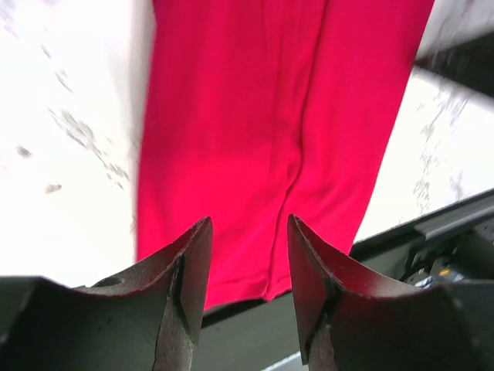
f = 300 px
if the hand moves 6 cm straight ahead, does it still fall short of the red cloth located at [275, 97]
yes
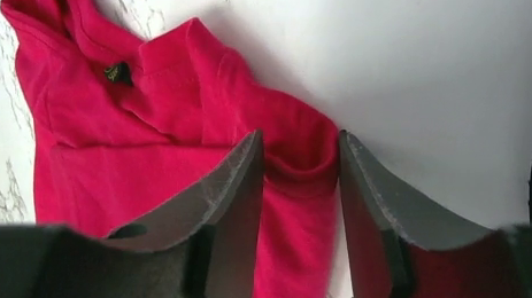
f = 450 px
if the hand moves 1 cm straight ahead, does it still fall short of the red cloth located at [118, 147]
yes
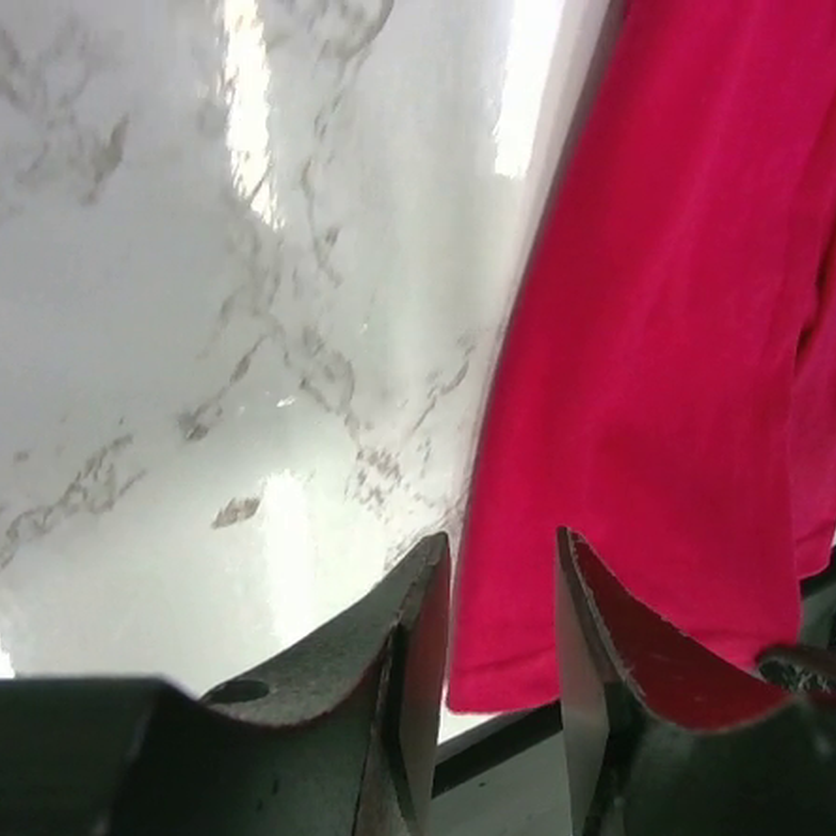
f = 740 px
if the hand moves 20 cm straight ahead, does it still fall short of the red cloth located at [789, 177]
no
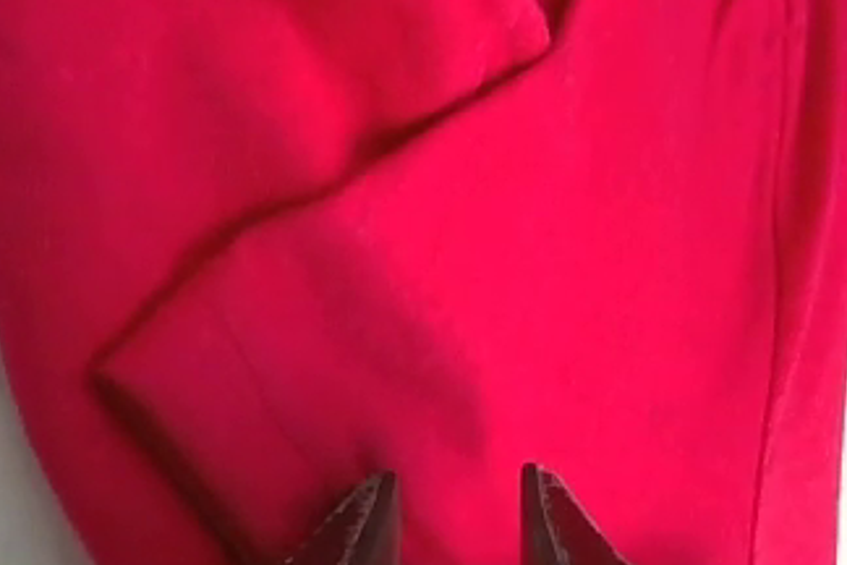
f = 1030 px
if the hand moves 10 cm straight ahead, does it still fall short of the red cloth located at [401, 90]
no
